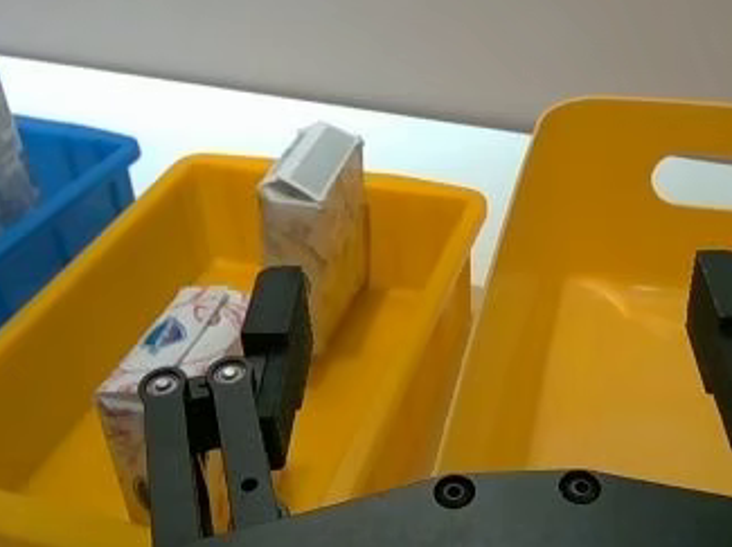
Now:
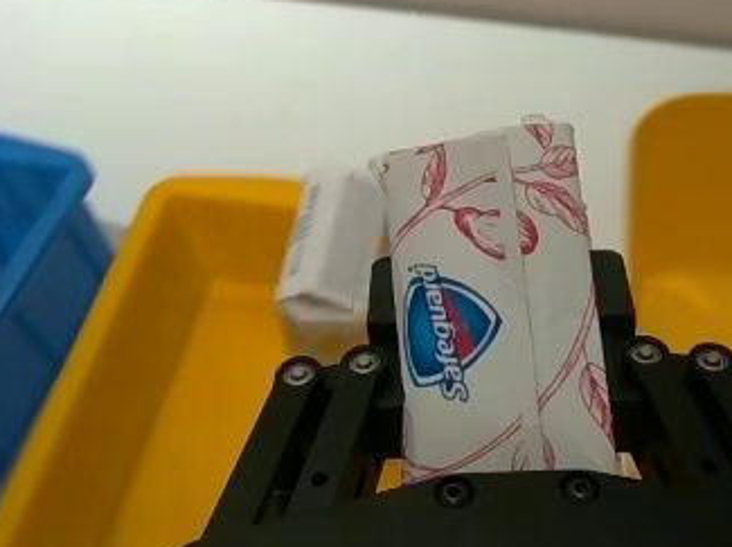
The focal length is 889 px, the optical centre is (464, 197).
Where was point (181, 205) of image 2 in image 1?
[202, 170]
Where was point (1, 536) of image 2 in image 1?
[13, 334]
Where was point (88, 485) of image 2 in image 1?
[84, 348]
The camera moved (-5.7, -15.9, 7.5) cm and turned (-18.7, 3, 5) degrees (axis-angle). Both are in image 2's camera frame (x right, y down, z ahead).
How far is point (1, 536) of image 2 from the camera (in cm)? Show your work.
In image 1: (13, 334)
Lens distortion: small
Without the rotation = (13, 334) rotated by (18.7, -3, -5) degrees = (-44, 84)
Disparity in y = 84 - 536 = -452 px
Pixels from centre = 84 - 197 = -113 px
Depth = (focal length * move down - pixels from centre * move ahead) / disparity = (889 * (-15.9) - (-113) * 7.5) / (-452) = (-14135.1 - (-847.5)) / (-452) = -13287.6 / (-452) = 29.4 cm
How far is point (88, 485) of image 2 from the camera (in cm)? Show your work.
In image 1: (84, 348)
Lens distortion: small
Without the rotation = (84, 348) rotated by (18.7, -3, -5) degrees = (33, 91)
Disparity in y = 91 - 485 = -394 px
Pixels from centre = 91 - 197 = -106 px
Depth = (focal length * move down - pixels from centre * move ahead) / disparity = (889 * (-15.9) - (-106) * 7.5) / (-394) = (-14135.1 - (-795)) / (-394) = -13340.1 / (-394) = 33.9 cm
